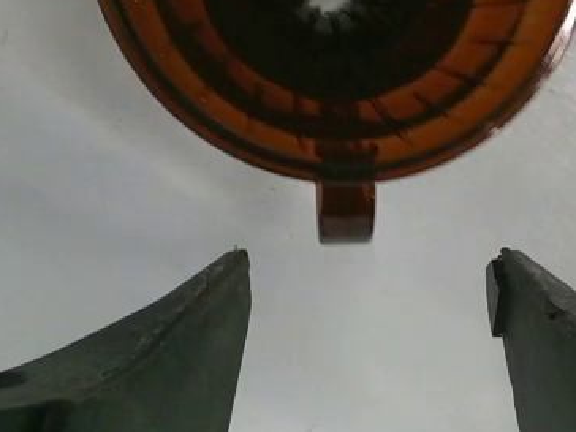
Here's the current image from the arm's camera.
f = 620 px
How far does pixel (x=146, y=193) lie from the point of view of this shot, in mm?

220mm.

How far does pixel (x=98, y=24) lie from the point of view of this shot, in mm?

207mm.

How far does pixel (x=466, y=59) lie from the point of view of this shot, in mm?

148mm.

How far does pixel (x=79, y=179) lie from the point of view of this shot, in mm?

219mm.

